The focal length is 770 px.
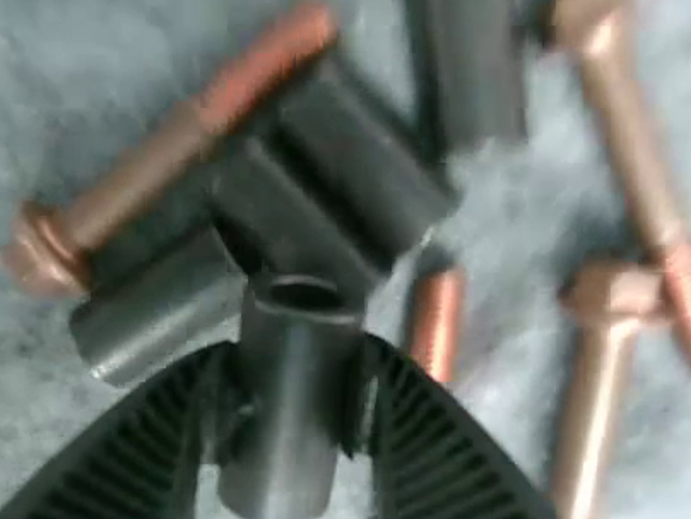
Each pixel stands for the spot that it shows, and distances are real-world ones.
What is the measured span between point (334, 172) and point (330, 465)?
51mm

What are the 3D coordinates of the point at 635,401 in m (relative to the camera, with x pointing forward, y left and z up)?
(0.154, -0.057, -0.028)

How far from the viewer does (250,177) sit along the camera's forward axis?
0.454ft

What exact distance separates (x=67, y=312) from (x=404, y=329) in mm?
69

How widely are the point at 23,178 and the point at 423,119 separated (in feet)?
0.27

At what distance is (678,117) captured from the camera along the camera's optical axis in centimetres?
14.5

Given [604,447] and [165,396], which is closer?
[165,396]

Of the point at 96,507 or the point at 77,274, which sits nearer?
the point at 96,507

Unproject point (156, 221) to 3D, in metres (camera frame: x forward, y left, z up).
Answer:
(0.154, 0.038, 0.008)

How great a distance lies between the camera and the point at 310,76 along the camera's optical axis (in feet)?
0.46

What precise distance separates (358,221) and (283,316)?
3.6 cm

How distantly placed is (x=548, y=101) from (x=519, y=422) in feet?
0.21

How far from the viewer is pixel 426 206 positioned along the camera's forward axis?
13.9 cm

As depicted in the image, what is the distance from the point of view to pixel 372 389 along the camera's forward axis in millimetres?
117

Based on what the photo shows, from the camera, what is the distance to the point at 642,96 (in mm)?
143

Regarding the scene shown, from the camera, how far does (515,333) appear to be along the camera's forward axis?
0.15 m

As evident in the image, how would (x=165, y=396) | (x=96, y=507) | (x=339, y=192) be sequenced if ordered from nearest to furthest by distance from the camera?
1. (x=96, y=507)
2. (x=165, y=396)
3. (x=339, y=192)

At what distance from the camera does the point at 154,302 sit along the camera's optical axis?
14.3 cm

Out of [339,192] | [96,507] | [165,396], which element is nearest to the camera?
[96,507]

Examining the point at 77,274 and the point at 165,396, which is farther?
the point at 77,274

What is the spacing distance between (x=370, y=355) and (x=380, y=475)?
0.079 feet

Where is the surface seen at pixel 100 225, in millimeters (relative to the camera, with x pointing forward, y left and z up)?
(146, 47, 7)

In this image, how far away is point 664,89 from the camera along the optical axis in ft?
0.47
